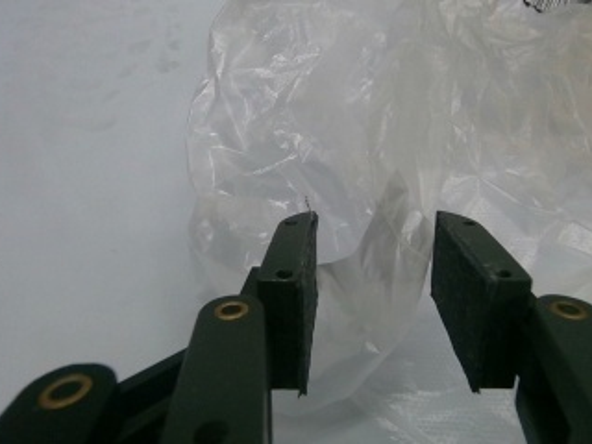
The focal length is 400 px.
[INFO] plastic bag pixel: 461,139
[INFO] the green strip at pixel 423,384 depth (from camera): can't see any green strip
[INFO] viewer distance to the point at 108,110: 220 mm
